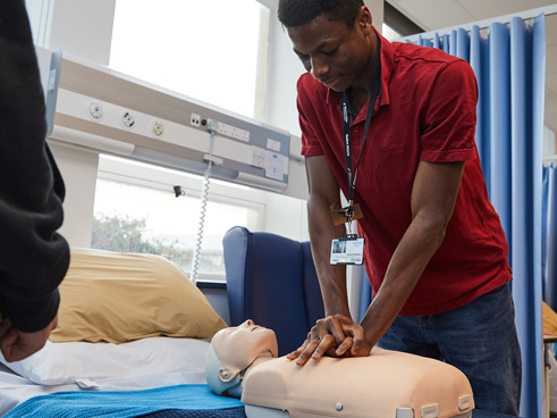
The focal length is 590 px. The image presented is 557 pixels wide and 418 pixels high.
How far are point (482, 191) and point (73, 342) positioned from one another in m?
1.19

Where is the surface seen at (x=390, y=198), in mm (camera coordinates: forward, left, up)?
(1514, -279, 27)

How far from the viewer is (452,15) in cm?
450

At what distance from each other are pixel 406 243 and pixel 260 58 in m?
2.50

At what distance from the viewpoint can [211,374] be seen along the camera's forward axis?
1.46 meters

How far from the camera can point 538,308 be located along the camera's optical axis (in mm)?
2708

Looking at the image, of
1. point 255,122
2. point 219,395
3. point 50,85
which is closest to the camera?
point 219,395

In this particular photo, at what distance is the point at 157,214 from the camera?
2871mm

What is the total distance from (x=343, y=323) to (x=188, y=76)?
7.15ft

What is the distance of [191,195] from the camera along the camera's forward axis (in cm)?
298

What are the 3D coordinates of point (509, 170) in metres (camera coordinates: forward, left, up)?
(2.89, -1.08, 0.18)

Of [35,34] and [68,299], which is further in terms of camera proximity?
[35,34]

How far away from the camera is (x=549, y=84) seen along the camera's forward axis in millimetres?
6139

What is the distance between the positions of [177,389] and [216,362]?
13 cm

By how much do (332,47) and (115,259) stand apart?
3.32ft

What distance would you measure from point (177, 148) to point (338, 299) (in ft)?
3.86

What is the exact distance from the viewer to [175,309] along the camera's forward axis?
191 centimetres

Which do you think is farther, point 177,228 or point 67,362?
point 177,228

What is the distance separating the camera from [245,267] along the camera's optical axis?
208 centimetres

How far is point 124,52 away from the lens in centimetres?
275

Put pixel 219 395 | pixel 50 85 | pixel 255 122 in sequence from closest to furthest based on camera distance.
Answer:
pixel 219 395 → pixel 50 85 → pixel 255 122

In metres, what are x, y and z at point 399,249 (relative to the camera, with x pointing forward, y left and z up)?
(1.38, -0.27, -0.09)

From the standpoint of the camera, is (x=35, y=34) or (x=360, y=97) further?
(x=35, y=34)
